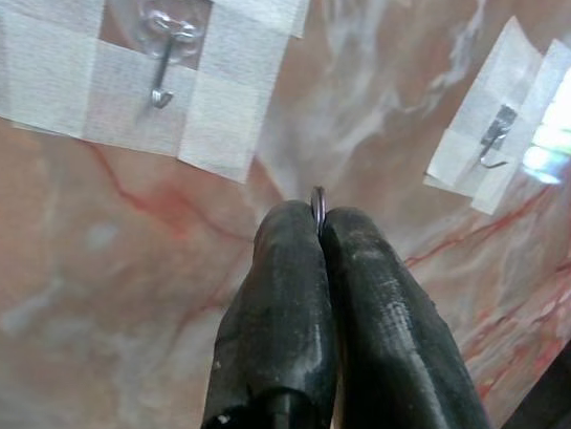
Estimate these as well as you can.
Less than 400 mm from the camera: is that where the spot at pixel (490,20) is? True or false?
true

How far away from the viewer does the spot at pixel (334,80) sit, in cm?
around 18.7 cm

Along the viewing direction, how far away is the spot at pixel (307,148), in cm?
around 19.8 cm

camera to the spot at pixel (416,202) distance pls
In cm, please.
around 26.8 cm

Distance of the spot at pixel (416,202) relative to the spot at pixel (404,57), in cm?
around 9.6 cm

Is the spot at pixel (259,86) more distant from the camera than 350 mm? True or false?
false

